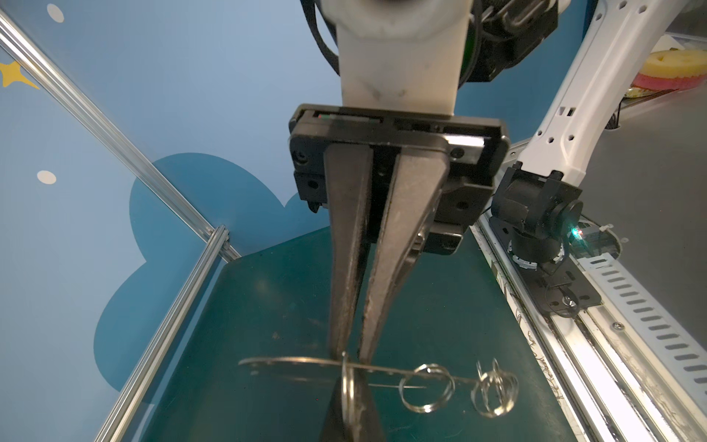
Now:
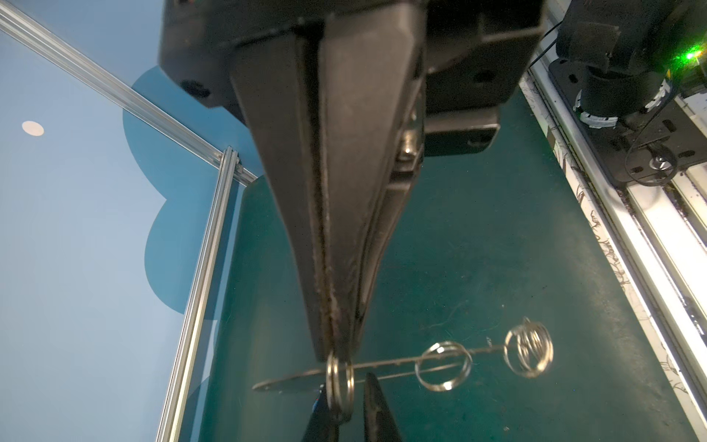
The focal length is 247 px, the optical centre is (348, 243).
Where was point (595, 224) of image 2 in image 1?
[532, 343]
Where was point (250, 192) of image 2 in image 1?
[230, 268]
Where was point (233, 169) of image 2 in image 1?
[221, 245]
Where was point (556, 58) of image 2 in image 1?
[492, 215]
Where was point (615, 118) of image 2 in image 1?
[535, 264]
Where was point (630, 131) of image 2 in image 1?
[546, 274]
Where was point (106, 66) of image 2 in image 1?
[138, 143]
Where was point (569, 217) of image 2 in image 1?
[512, 334]
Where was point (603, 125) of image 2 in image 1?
[528, 267]
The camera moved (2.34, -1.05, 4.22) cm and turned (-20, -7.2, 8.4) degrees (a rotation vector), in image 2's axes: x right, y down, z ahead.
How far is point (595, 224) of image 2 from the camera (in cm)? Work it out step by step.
Same point in image 1: (532, 343)
Lens distortion: small, but non-square pixels can throw off triangulation
Estimated depth: about 27.2 cm
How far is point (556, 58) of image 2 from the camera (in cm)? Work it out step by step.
Same point in image 1: (492, 215)
Lens distortion: small, but non-square pixels can throw off triangulation
Estimated depth: about 34.8 cm
